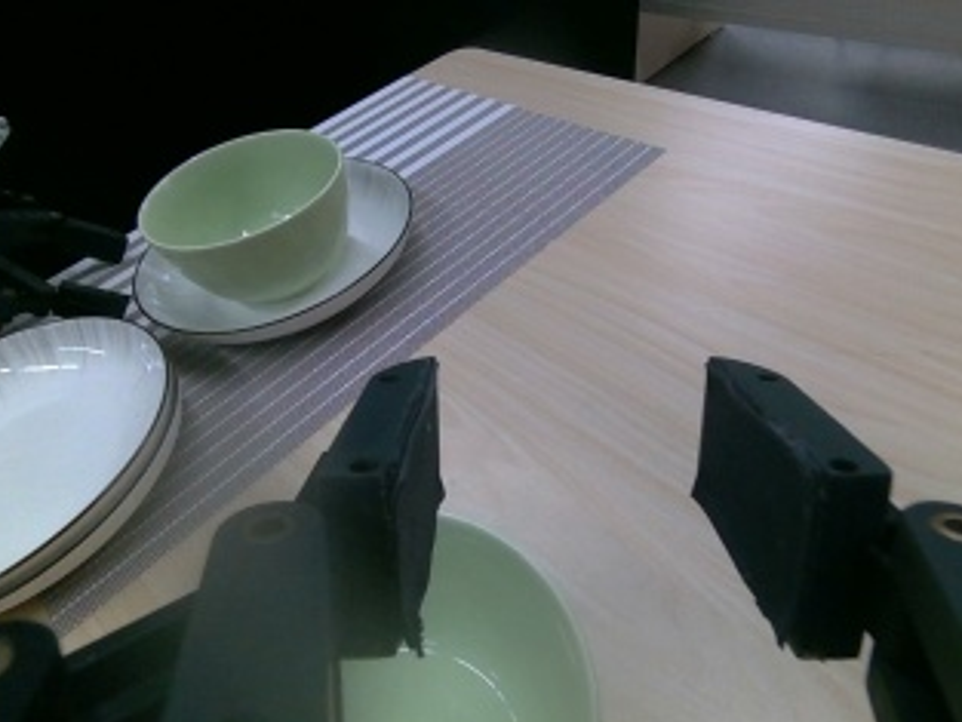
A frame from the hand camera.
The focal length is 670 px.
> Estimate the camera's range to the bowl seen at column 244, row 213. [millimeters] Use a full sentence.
The camera is separated from the bowl seen at column 244, row 213 by 445 millimeters.
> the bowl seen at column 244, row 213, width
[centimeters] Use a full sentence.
The span of the bowl seen at column 244, row 213 from edge to edge is 11.9 centimeters.
